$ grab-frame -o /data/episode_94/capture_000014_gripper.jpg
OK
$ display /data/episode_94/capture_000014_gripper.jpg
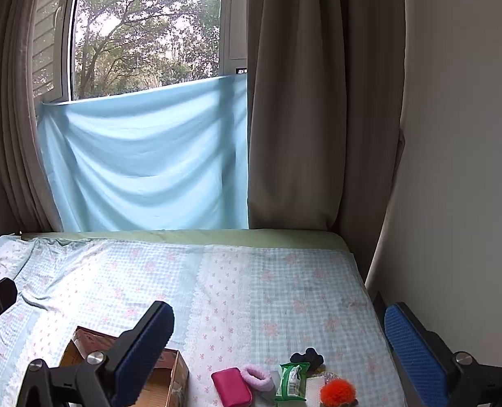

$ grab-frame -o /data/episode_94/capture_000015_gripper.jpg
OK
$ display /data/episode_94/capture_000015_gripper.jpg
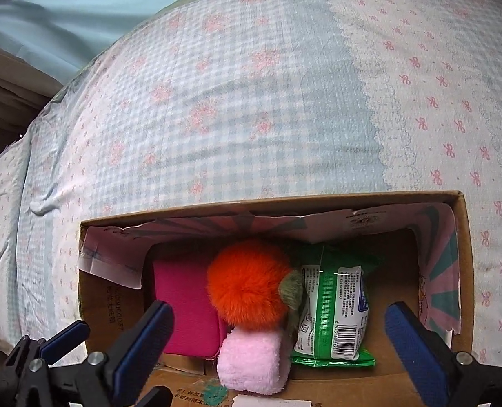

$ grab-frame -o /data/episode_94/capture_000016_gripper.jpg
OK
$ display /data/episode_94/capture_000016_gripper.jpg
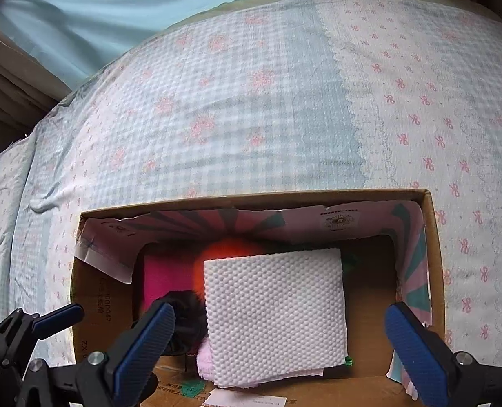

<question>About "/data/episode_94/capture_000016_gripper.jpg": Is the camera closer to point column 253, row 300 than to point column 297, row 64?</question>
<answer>Yes.</answer>
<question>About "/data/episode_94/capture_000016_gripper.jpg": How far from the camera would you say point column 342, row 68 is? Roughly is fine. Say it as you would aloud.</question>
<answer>Twelve inches.</answer>
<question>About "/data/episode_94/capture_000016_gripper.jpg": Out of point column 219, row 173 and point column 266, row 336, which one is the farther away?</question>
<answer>Point column 219, row 173.</answer>
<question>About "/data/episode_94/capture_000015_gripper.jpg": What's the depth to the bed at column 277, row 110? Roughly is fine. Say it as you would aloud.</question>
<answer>Eleven inches.</answer>
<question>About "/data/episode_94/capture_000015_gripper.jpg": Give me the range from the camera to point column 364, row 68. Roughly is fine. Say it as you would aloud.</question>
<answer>Ten inches.</answer>
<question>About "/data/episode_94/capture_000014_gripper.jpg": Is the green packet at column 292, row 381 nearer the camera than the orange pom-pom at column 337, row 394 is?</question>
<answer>No.</answer>
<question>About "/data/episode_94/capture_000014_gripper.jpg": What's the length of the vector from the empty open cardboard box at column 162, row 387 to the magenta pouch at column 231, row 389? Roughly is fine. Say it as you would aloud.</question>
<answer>Seven inches.</answer>
